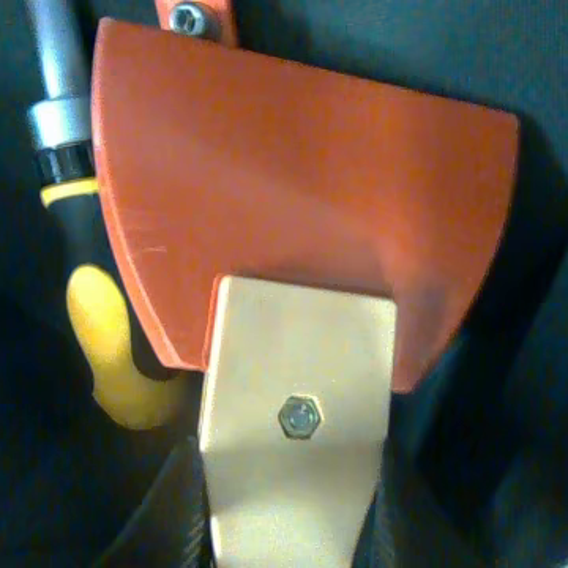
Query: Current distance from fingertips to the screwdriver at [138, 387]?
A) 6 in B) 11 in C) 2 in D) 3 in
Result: C
